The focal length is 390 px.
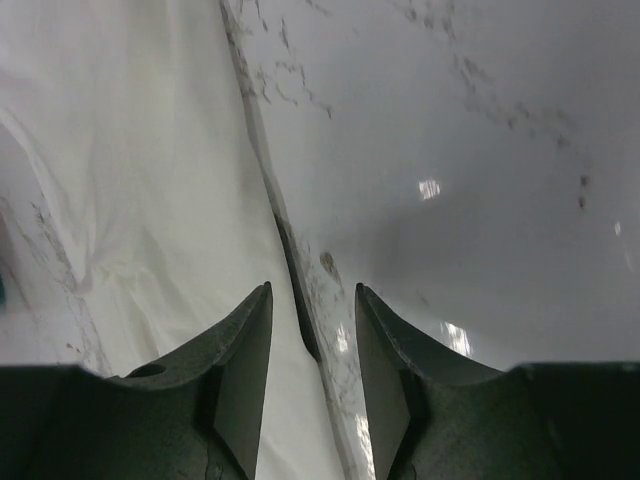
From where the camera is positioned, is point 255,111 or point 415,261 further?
point 255,111

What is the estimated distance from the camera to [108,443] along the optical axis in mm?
40

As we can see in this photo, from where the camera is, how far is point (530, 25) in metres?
0.102

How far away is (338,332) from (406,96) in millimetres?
101

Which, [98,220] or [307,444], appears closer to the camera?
[307,444]

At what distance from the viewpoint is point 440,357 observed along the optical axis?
0.267 ft

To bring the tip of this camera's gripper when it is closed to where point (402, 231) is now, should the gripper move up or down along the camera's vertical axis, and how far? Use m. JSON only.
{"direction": "up", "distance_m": 0.024}

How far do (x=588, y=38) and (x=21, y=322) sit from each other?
587mm

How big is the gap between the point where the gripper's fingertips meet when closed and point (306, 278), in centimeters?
2.7

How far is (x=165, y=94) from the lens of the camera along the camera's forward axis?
19.4cm

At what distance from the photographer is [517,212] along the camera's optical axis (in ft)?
0.385

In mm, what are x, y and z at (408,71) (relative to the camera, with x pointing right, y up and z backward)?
(29, 54, -123)

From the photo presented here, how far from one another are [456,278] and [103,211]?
0.238 meters

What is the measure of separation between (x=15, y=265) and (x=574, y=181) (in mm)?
504

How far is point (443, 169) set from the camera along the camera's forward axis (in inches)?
4.97

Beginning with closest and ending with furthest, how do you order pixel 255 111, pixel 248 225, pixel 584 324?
pixel 584 324
pixel 255 111
pixel 248 225

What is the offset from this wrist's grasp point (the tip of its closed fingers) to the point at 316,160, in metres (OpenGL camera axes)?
(0.001, 0.052, -0.005)

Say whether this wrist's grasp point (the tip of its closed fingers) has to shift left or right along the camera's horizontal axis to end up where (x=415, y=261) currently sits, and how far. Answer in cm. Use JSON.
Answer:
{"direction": "right", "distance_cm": 3.7}

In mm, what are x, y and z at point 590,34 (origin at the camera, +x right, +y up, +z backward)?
(67, 51, -96)

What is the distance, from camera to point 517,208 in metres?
0.117

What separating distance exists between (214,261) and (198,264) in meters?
0.015

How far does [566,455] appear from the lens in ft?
0.097

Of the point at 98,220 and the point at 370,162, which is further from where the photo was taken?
the point at 98,220

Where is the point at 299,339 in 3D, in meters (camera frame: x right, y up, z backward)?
(-0.009, -0.046, -0.184)

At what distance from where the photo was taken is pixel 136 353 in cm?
30.2

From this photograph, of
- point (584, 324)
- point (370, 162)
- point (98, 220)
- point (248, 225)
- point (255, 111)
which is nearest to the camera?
point (584, 324)

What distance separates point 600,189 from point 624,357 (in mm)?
50
